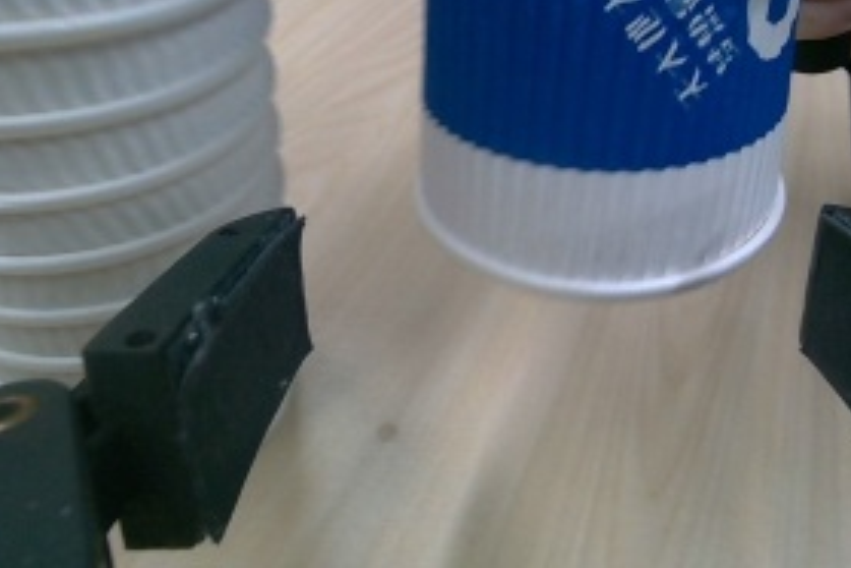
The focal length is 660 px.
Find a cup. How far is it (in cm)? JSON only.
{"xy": [611, 50], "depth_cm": 9.6}
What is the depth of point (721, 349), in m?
0.25
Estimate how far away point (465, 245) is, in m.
0.12
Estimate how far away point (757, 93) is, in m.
0.10
